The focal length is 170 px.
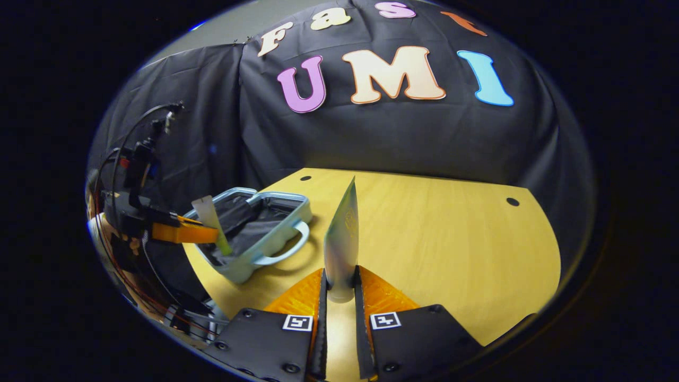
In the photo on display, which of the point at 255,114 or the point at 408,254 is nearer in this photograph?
the point at 408,254

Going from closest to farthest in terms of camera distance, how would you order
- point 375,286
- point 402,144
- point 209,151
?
1. point 375,286
2. point 402,144
3. point 209,151

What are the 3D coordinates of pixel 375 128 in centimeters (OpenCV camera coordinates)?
(13.7, -29.1, 60.3)

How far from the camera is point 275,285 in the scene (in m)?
0.280

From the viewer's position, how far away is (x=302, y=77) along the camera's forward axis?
0.574 m

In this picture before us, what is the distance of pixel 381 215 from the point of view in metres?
0.446

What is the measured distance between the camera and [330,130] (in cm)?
68.7

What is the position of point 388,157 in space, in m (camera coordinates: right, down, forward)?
(0.191, -0.171, 0.648)

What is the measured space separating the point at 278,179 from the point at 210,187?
41.3 centimetres

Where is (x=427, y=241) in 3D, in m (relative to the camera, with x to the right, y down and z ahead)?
(0.196, 0.117, 0.334)

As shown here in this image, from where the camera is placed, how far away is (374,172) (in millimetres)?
707

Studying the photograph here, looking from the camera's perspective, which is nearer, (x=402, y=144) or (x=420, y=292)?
(x=420, y=292)

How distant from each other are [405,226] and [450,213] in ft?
0.488

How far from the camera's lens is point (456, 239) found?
0.315 m

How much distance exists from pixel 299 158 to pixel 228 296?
0.748m

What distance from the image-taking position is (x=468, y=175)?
521 mm

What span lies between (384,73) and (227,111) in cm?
85.1

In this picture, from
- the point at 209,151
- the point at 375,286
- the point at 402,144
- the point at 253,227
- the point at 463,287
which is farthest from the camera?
the point at 209,151

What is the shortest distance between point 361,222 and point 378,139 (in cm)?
39.0

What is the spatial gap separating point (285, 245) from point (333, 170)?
1.659 ft

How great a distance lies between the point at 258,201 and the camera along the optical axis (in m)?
0.525

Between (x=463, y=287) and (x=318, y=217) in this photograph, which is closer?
(x=463, y=287)

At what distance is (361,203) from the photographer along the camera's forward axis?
512 mm
